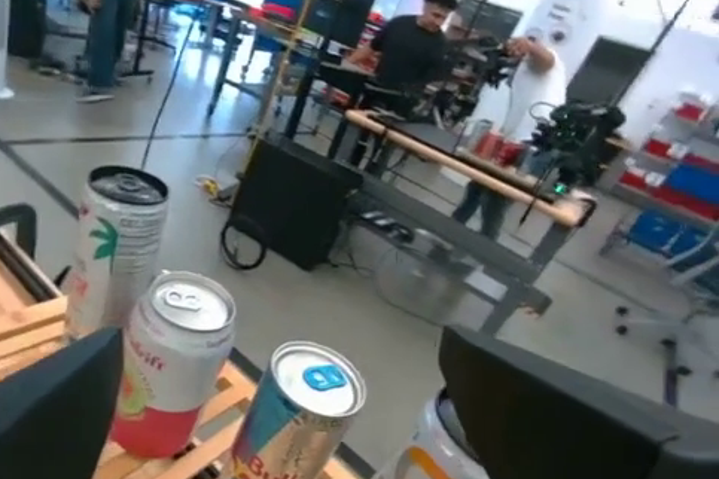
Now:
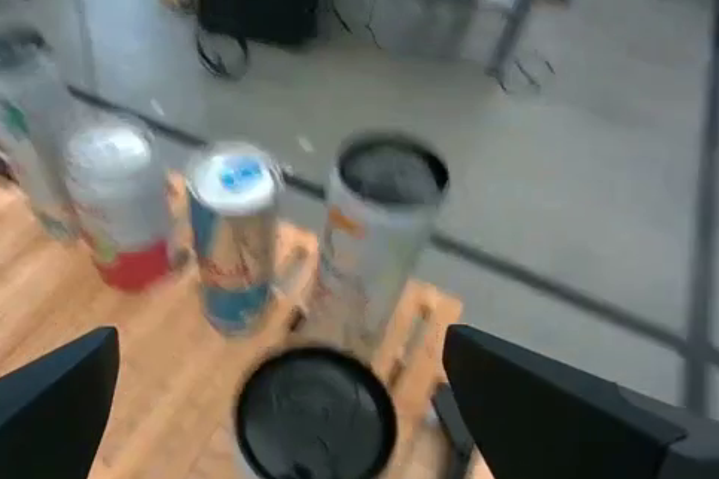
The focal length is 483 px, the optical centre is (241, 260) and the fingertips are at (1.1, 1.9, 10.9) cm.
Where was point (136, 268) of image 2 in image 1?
[159, 430]
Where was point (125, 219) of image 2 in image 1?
[178, 377]
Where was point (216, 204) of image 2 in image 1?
[295, 401]
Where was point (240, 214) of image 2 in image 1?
[314, 422]
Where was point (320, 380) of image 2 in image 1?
out of view
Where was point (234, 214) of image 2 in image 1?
[308, 420]
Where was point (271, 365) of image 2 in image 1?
out of view
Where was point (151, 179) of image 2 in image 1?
[220, 347]
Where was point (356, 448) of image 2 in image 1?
out of view
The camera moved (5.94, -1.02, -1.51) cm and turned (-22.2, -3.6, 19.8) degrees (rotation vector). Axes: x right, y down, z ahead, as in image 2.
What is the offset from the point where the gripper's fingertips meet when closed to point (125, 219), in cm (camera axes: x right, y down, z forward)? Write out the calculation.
Match in image 1: (178, 377)
Lens distortion: small
Corrected for the turn = (178, 377) rotated by (22.2, 3.6, -19.8) degrees = (220, 199)
Disparity in x = 220 - 125 = 95 px
Pixels from centre = 220 - 241 = -21 px
Depth = (focal length * move right - pixels from centre * move ahead) / disparity = (483 * 5.94 - (-21) * (-1.51)) / 95 = (2869.02 - 31.71) / 95 = 2837.31 / 95 = 29.9 cm
Right of the camera = (x - centre x) * depth / focal length = (125 - 241) * 29.9 / 483 = -7.2 cm
Down from the camera = (y - centre y) * depth / focal length = (219 - 260) * 29.9 / 483 = -2.5 cm
Offset = (right, down, depth) - fingertips = (-7.2, -2.5, 29.9) - (1.1, 1.9, 10.9) = (-8.3, -4.4, 19.0) cm
Would closing now pinch that exact spot? no
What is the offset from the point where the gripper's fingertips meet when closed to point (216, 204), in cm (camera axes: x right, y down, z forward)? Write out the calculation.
Match in image 1: (295, 401)
Lens distortion: small
Corrected for the turn = (295, 401) rotated by (22.2, 3.6, -19.8) degrees = (336, 183)
Disparity in x = 336 - 216 = 120 px
Pixels from centre = 336 - 241 = 95 px
Depth = (focal length * move right - pixels from centre * move ahead) / disparity = (483 * 5.94 - 95 * (-1.51)) / 120 = (2869.02 - (-143.45)) / 120 = 3012.47 / 120 = 25.1 cm
Right of the camera = (x - centre x) * depth / focal length = (216 - 241) * 25.1 / 483 = -1.3 cm
Down from the camera = (y - centre y) * depth / focal length = (204 - 260) * 25.1 / 483 = -2.9 cm
Offset = (right, down, depth) - fingertips = (-1.3, -2.9, 25.1) - (1.1, 1.9, 10.9) = (-2.4, -4.8, 14.2) cm
Would closing now pinch that exact spot? no
